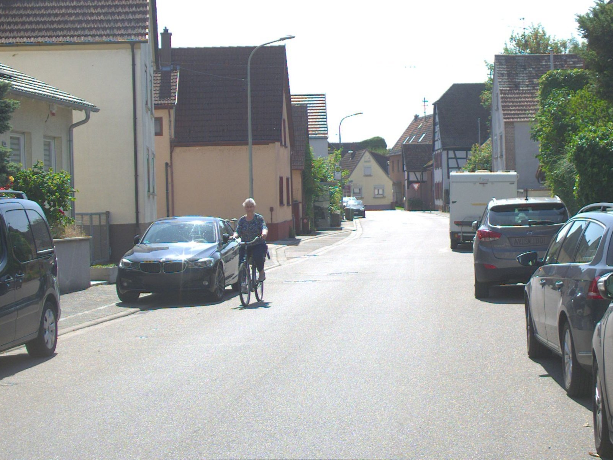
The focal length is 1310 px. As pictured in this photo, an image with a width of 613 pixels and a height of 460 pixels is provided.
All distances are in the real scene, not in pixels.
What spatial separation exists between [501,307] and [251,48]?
142 ft

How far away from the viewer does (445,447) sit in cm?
841

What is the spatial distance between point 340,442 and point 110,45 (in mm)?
31723

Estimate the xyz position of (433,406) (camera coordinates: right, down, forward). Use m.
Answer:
(0.97, 1.34, 10.08)

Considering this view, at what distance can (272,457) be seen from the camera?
8017 mm

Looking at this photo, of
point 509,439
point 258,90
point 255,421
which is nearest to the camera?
point 509,439

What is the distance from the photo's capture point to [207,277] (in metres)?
22.7

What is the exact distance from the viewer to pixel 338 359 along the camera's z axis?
13547 mm

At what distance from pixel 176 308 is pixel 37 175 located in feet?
16.4

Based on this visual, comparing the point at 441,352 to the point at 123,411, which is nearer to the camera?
the point at 123,411

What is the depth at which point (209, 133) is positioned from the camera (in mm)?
58713

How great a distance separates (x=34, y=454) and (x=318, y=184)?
62.4m

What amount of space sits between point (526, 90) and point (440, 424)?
6737 cm

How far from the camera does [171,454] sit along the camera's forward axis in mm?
8332

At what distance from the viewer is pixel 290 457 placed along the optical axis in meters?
8.11

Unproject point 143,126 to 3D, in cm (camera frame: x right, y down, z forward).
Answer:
(-486, -308, 3919)

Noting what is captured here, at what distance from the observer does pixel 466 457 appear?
26.5 ft

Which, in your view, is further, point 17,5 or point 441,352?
point 17,5

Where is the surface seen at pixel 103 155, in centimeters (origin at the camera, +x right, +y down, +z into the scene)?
(-607, -222, 3915)

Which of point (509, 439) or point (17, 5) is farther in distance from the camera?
point (17, 5)

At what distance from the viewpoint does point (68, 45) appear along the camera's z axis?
38.8m

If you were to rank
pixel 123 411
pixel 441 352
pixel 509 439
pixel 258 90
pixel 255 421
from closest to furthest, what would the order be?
pixel 509 439 < pixel 255 421 < pixel 123 411 < pixel 441 352 < pixel 258 90

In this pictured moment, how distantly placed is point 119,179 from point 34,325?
25913 millimetres
